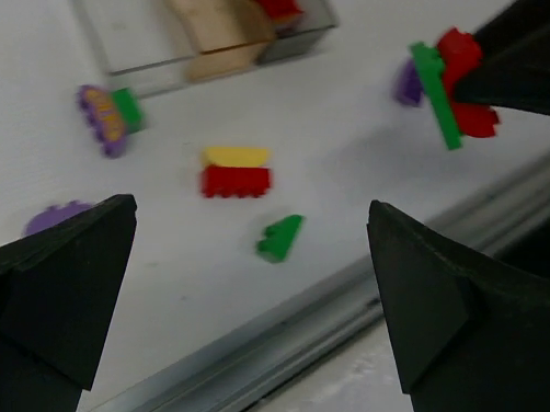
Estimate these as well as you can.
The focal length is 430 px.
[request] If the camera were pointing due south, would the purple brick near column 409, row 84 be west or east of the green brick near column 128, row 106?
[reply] west
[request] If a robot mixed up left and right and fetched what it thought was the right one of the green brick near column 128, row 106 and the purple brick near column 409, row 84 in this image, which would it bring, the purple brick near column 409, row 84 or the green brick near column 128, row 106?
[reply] the green brick
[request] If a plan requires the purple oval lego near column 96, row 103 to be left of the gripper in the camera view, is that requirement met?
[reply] yes
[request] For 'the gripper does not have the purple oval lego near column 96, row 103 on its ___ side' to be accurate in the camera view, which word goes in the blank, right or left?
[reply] right
